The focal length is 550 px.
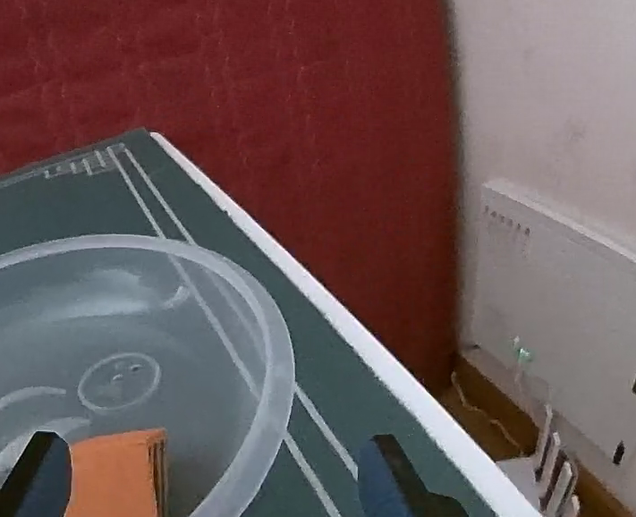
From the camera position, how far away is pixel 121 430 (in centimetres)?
19.9

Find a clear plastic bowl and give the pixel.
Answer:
(262, 317)

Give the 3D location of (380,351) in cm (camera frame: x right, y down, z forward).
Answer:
(2.7, 4.0, 23.4)

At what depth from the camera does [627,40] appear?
553 millimetres

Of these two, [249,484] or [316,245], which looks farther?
[316,245]

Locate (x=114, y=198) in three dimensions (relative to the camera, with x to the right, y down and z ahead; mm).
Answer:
(-156, -48, 406)

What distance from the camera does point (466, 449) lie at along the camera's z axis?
0.185 m

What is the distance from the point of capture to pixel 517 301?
2.864 ft

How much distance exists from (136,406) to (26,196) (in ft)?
1.025

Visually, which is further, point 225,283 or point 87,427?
point 225,283

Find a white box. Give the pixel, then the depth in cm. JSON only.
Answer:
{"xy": [577, 309], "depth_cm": 75.6}

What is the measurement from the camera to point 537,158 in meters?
0.758

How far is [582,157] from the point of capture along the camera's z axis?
68.4cm

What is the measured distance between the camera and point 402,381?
0.217 meters

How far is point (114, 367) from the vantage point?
0.232m

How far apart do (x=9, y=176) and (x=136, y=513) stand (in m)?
0.470

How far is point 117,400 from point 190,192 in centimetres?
21.5

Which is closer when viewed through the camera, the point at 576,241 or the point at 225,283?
the point at 225,283

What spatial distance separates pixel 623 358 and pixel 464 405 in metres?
0.430
